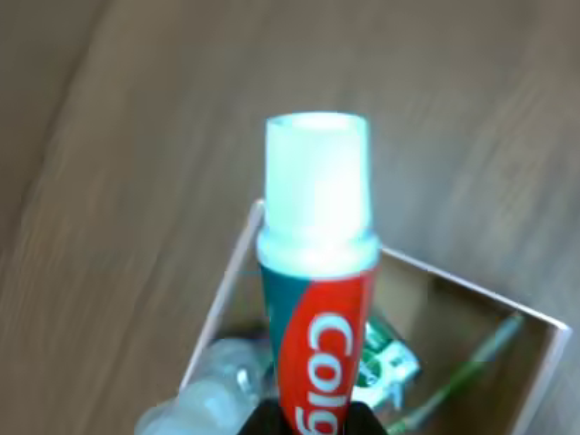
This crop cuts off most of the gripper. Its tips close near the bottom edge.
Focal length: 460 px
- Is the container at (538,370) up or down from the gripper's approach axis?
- Down.
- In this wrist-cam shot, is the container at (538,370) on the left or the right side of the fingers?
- Right.
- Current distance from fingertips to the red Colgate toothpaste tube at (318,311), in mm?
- ~37 mm.
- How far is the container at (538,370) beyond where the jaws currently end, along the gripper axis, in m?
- ~0.193 m.
